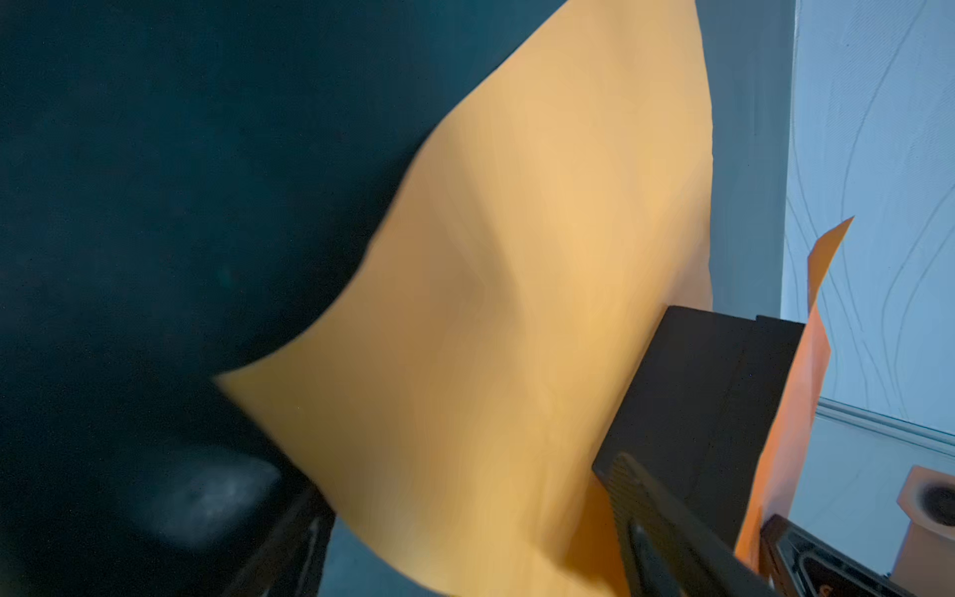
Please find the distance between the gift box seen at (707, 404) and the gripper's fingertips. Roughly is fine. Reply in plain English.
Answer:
17 centimetres in a straight line.
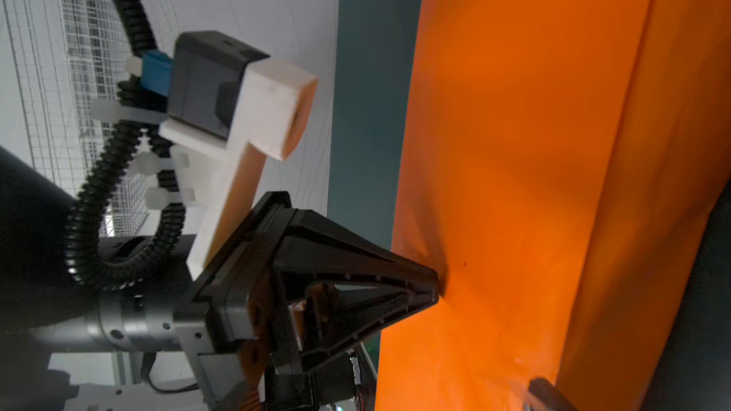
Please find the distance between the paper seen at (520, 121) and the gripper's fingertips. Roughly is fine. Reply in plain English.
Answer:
10 centimetres in a straight line.
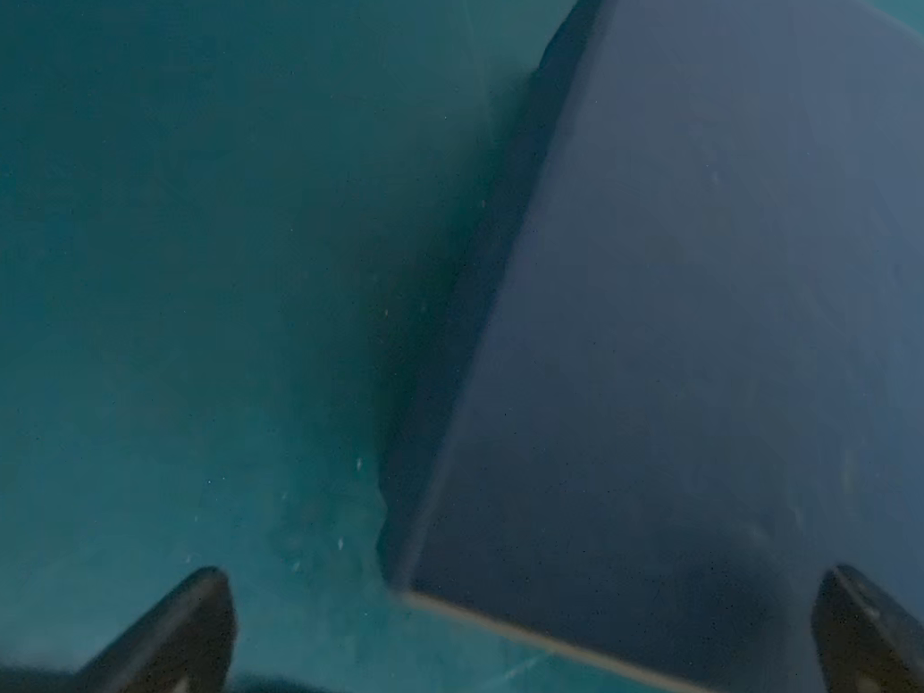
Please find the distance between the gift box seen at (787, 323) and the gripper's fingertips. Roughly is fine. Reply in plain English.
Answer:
6 centimetres in a straight line.
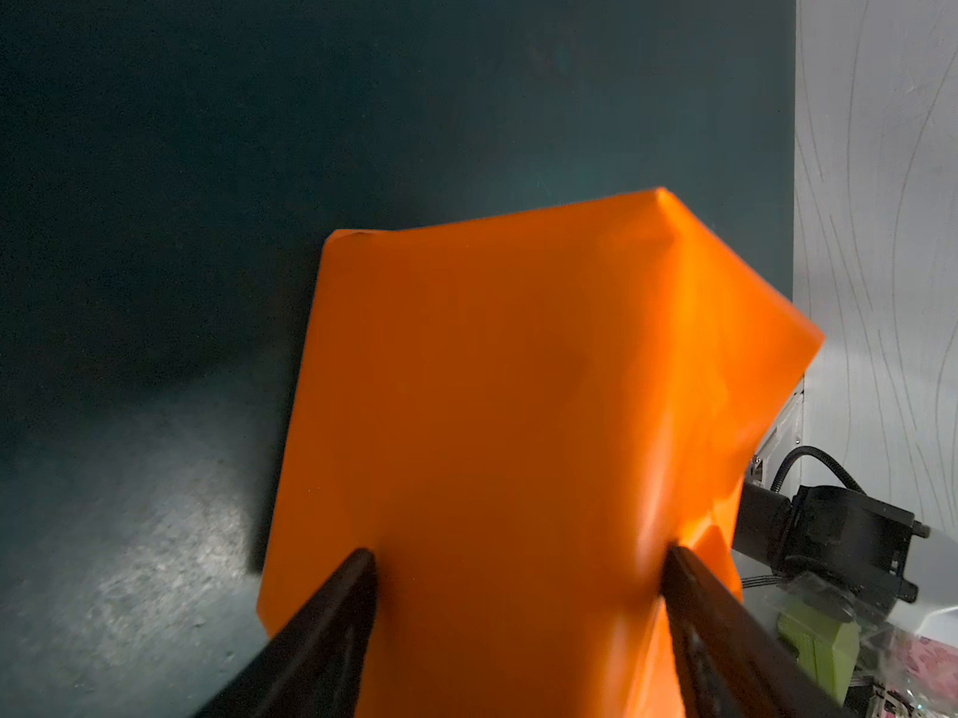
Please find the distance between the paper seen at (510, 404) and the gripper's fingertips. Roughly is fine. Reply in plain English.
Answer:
4 centimetres in a straight line.
